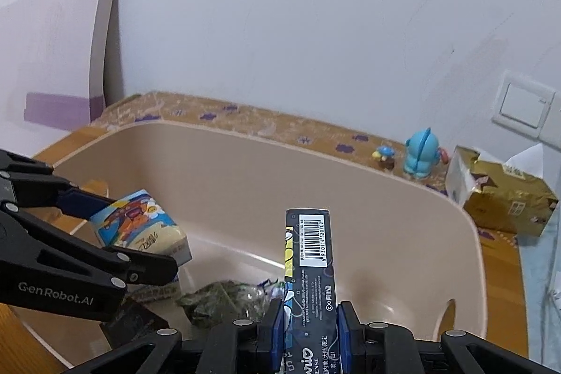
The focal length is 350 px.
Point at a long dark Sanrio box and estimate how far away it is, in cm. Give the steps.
Pixel: (311, 274)
Endpoints: (286, 308), (336, 308)
Size in pixels = 336 - 286 = 50 px
Actual size ≈ 1.9 cm
Distance = focal length · actual size / size in pixels = 350 · 1.9 / 50 = 13.3 cm
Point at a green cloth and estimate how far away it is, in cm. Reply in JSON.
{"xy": [221, 300], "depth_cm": 26.1}
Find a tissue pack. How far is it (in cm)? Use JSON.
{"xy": [141, 223], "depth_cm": 20.5}
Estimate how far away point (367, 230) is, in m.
0.27
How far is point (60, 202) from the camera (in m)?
0.18
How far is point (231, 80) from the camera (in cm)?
62.2
